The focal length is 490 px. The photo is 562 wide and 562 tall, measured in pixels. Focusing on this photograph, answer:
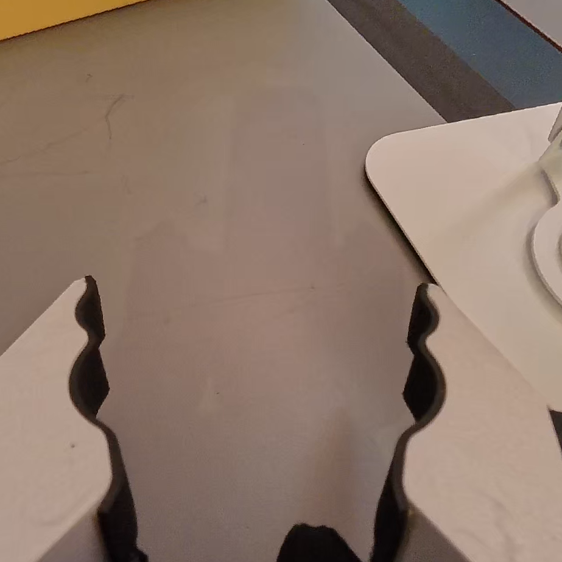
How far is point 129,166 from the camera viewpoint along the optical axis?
243mm

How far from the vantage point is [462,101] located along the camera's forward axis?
303mm

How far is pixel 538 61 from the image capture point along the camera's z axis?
33.8 cm

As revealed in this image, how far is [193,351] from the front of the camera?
0.612 feet

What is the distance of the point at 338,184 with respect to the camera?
0.251m

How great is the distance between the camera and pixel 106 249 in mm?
211

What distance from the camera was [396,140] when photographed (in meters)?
0.270

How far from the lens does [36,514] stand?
6.3cm

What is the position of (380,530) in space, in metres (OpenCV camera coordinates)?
(0.031, 0.081, 0.152)

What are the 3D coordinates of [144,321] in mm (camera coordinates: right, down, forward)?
(-55, 17, 192)

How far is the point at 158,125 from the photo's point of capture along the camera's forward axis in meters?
0.263

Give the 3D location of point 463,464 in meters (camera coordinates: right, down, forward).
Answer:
(0.028, 0.029, 0.076)
